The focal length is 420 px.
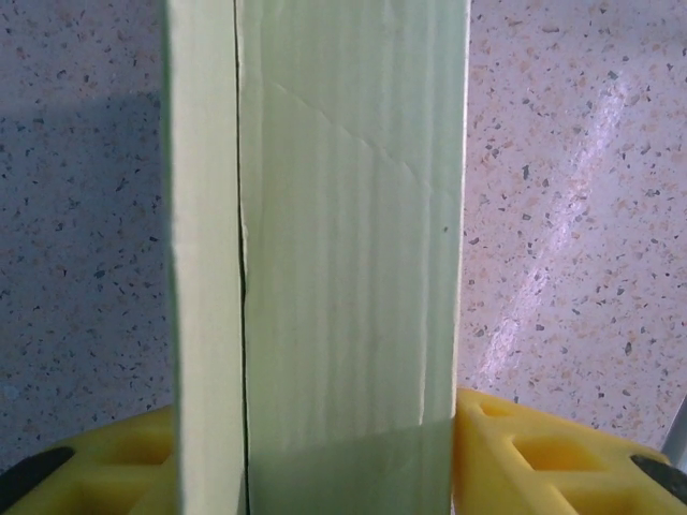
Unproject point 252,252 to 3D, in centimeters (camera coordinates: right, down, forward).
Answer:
(-1.5, -0.1, 7.1)

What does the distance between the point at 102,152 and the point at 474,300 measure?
6.63 inches

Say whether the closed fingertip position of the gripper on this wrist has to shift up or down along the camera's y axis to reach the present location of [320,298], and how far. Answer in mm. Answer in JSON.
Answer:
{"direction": "up", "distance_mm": 27}

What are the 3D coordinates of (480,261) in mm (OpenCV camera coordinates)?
(56, 2, 172)

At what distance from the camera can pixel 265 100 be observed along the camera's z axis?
0.225ft

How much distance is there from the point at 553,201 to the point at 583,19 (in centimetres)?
6.9

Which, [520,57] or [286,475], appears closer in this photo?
[286,475]

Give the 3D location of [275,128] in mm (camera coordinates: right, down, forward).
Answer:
(-11, -21, 69)

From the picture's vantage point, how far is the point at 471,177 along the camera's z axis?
16.8 cm

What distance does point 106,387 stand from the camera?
18.8 centimetres

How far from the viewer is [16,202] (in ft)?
0.588

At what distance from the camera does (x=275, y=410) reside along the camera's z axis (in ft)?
0.239

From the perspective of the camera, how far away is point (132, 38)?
0.168 meters

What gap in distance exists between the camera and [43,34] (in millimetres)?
170

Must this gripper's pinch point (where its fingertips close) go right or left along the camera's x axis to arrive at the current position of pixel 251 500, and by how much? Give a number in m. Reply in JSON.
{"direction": "left", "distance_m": 0.018}

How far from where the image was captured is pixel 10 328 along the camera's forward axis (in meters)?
0.187

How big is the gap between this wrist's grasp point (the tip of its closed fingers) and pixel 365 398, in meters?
0.022

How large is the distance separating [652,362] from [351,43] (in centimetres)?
18.3

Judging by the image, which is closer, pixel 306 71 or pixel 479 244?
pixel 306 71

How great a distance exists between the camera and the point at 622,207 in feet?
0.545

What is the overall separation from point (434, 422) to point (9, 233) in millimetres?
199

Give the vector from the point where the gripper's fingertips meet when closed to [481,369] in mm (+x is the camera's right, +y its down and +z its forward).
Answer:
(57, 14, 84)

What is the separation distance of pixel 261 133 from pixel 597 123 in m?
0.151

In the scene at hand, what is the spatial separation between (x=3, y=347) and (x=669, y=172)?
11.57 inches

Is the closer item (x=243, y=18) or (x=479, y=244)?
(x=243, y=18)
